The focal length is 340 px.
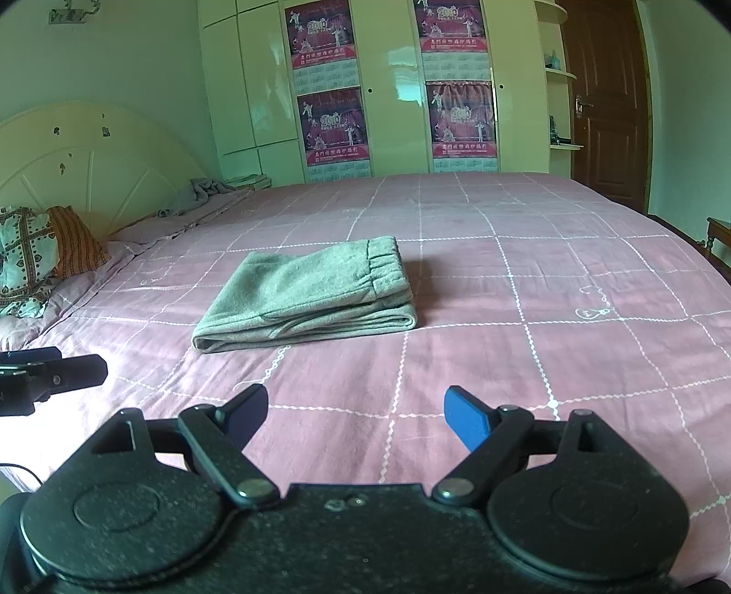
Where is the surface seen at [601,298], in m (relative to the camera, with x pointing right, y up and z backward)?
(0.376, 0.025, -0.443)

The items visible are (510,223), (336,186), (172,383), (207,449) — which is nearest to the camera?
(207,449)

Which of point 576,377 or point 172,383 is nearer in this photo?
point 576,377

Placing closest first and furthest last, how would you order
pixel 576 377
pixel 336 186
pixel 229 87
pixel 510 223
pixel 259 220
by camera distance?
pixel 576 377, pixel 510 223, pixel 259 220, pixel 336 186, pixel 229 87

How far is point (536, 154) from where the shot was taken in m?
1.72

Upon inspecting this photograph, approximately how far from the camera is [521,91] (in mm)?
1516

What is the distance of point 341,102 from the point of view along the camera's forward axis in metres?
1.70

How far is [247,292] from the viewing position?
0.54m

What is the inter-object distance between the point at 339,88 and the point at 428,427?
1.95m

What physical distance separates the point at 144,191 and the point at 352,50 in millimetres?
1348

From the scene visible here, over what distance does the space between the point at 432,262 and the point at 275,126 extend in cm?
172.4

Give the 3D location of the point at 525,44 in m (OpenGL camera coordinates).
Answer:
(0.938, 1.548, -1.333)

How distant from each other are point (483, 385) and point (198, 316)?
46.6 cm

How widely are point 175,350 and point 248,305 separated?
0.14 m

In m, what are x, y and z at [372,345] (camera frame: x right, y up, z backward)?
(0.013, -0.038, -0.429)

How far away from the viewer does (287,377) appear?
0.39 metres

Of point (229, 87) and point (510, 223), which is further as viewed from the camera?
point (229, 87)

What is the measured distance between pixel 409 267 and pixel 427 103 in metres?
1.56

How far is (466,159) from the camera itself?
1.80 metres

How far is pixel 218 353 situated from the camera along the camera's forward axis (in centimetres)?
45.2

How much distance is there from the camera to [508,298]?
479 mm

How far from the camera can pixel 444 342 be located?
1.358 ft

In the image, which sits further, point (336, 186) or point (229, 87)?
point (229, 87)
